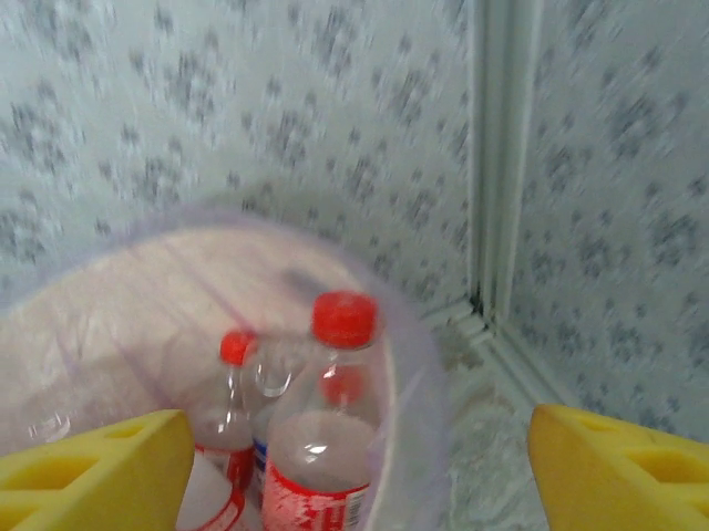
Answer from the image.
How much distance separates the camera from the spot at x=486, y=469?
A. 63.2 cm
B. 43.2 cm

B.

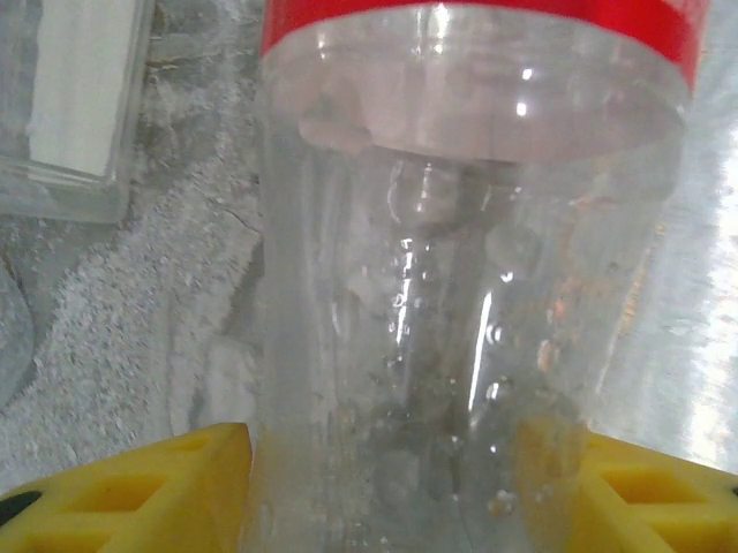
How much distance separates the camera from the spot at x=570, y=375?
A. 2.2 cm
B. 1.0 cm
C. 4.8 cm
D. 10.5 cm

D.

